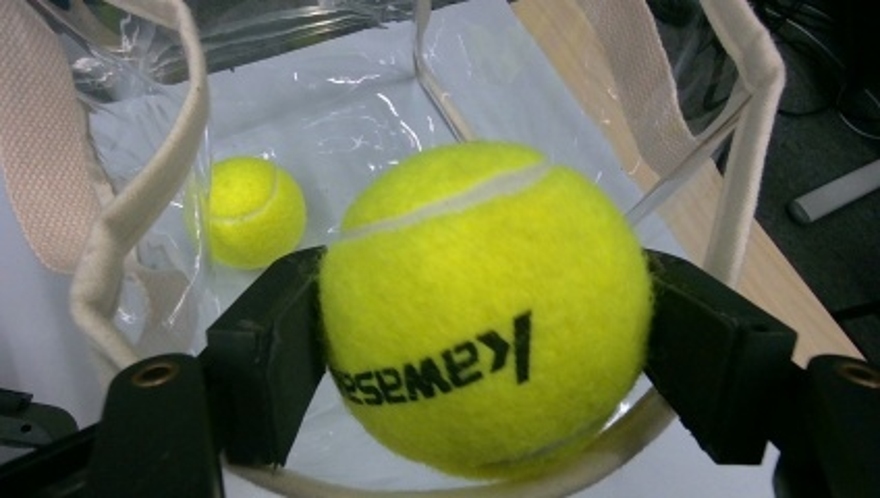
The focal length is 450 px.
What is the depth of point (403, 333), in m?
0.067
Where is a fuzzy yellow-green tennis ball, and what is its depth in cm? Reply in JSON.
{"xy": [254, 223], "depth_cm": 24.4}
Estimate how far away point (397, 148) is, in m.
0.339
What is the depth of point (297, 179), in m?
0.319
